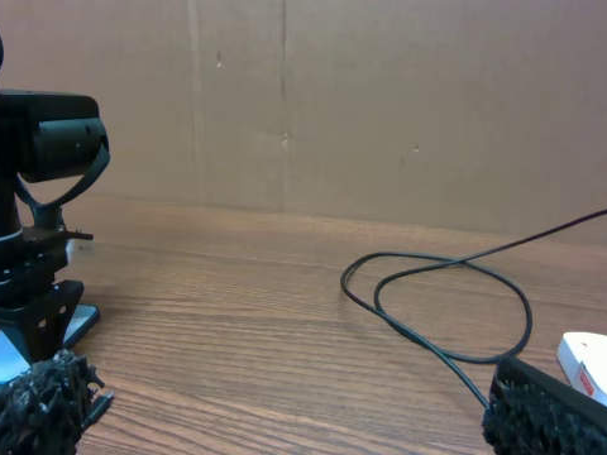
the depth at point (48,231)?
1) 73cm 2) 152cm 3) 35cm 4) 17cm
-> 3
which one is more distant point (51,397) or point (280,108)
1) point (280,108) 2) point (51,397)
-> 1
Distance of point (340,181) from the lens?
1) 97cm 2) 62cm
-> 2
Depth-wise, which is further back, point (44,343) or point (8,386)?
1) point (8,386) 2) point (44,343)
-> 2
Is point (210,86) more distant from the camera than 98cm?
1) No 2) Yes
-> 1
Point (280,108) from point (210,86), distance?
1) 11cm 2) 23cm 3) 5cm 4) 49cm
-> 1
